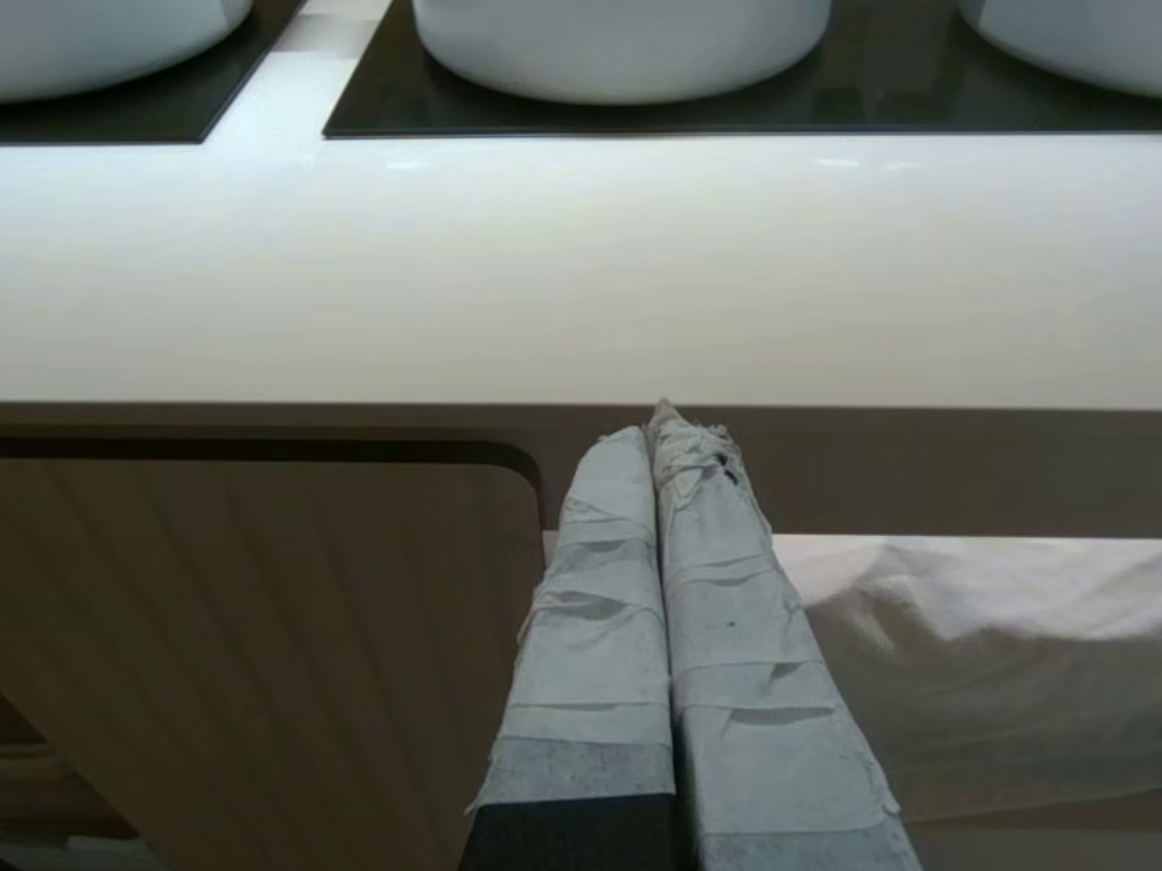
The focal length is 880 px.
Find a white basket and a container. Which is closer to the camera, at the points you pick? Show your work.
White basket: pixel (59, 856), depth ≈ 95.2 cm
Container: pixel (614, 52), depth ≈ 54.9 cm
Compare the depths: 54.9 < 95.2
Closer: container
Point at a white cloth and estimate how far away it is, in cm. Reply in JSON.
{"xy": [1066, 671], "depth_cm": 66.1}
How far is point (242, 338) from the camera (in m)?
0.42
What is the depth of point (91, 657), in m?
0.57
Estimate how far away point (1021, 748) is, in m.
0.73
